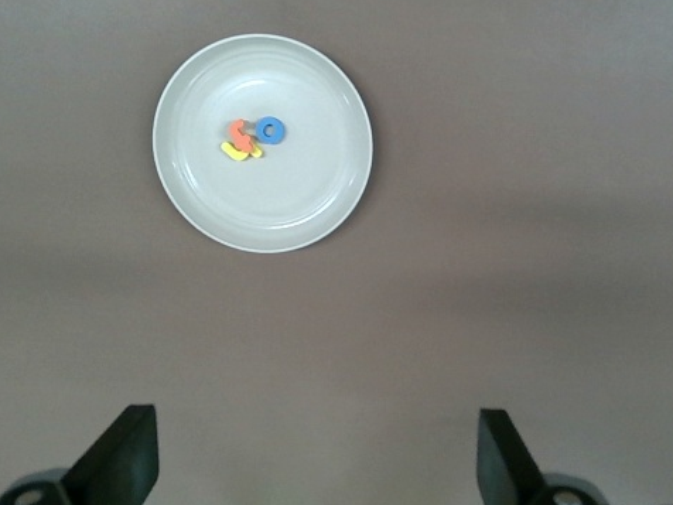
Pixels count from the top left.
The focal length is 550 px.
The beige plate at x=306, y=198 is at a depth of 0.528 metres.
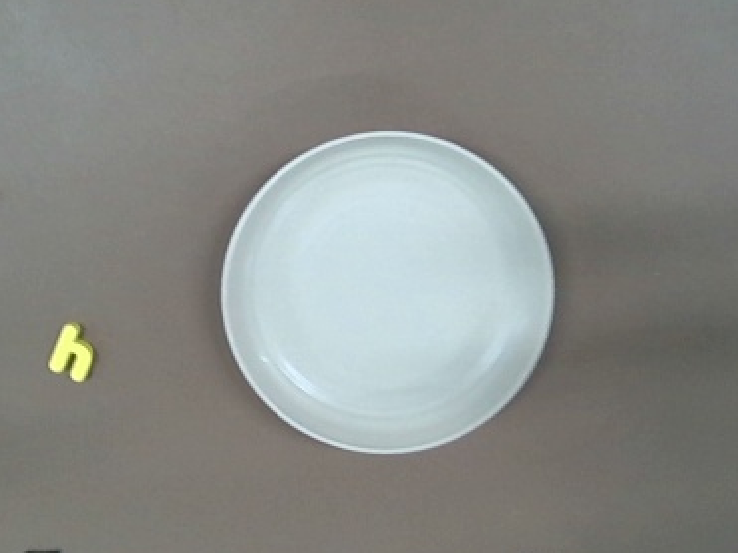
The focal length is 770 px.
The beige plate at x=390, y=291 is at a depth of 0.482 metres.
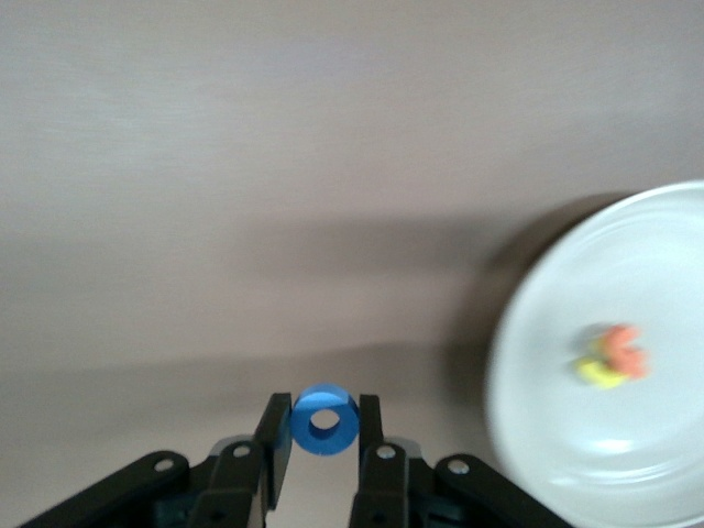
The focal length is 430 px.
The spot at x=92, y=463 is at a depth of 0.234 metres.
